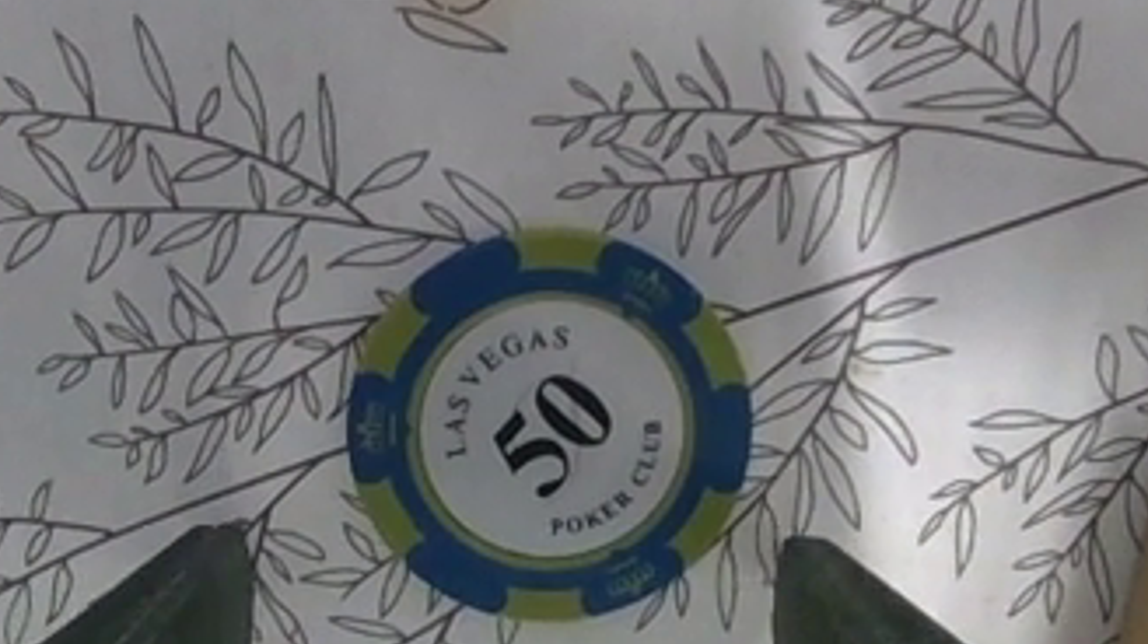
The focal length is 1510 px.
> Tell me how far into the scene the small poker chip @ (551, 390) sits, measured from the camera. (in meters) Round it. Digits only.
0.15
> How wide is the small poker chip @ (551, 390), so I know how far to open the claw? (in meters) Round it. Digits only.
0.04
